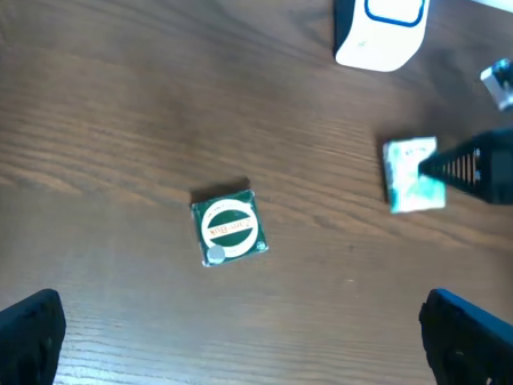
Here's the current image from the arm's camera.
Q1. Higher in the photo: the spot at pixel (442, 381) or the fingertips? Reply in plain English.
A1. The fingertips are higher in the photo.

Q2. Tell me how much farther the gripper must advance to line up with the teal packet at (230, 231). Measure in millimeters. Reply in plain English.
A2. 232 millimetres or so.

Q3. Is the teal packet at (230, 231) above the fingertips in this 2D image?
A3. Yes.

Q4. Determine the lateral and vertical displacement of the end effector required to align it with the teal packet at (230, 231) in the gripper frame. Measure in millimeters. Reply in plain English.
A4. Move 9 millimetres to the left and 132 millimetres down.

